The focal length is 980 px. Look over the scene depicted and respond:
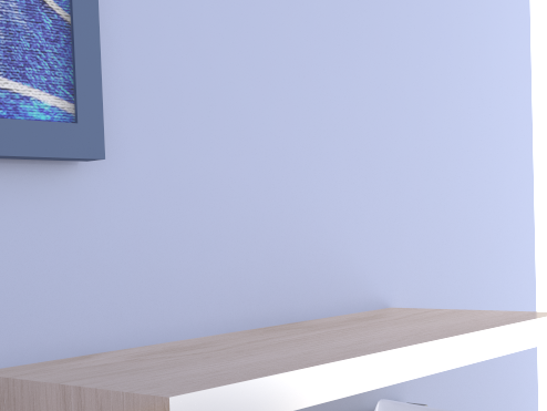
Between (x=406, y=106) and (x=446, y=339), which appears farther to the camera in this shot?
(x=406, y=106)

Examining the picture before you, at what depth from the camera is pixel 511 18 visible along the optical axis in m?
3.19

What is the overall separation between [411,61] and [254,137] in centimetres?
71

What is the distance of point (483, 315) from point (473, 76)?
3.06 feet

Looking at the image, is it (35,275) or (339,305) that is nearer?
(35,275)

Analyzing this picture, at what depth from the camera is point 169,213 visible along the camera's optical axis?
196 centimetres

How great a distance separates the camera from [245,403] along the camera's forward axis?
4.62 ft

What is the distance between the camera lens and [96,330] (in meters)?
1.79

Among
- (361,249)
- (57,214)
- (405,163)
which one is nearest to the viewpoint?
(57,214)

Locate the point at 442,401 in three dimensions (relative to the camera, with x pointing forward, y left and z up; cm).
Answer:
(278, -48, -55)

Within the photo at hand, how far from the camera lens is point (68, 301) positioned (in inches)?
68.6

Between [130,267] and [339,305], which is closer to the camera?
[130,267]

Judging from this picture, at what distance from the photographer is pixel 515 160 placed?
3189 mm

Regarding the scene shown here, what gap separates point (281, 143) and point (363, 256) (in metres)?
0.42

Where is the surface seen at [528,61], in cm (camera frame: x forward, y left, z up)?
(328, -82, 46)

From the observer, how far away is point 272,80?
2239 mm

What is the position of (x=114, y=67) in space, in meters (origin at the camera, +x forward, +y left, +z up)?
(1.86, 0.30, 0.26)

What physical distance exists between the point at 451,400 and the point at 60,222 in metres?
1.50

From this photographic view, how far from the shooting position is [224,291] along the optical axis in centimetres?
208

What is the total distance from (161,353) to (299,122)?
0.77 metres

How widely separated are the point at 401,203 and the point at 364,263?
0.24 meters

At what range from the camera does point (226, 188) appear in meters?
2.10

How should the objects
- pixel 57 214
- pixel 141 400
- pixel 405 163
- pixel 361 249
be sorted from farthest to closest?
1. pixel 405 163
2. pixel 361 249
3. pixel 57 214
4. pixel 141 400
